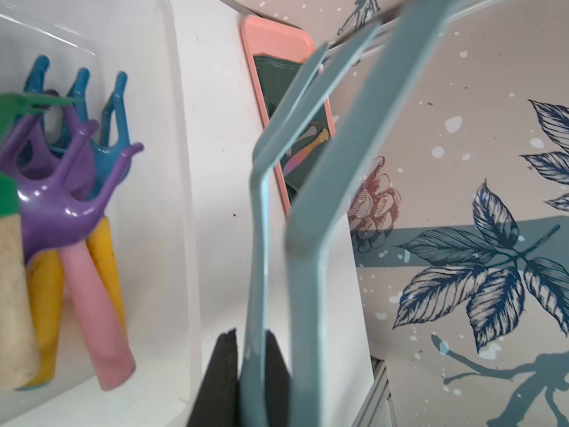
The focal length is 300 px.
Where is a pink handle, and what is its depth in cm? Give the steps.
Location: (109, 351)
Edge pixels: (71, 245), (121, 383)
Span in the image = √((121 - 71)² + (383 - 245)²) = 147 px
Actual span ≈ 9.6 cm
Depth = focal length · actual span / span in the image = 300 · 9.6 / 147 = 19.6 cm
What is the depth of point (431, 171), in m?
0.658
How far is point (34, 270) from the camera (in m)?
0.200
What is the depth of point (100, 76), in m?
0.280
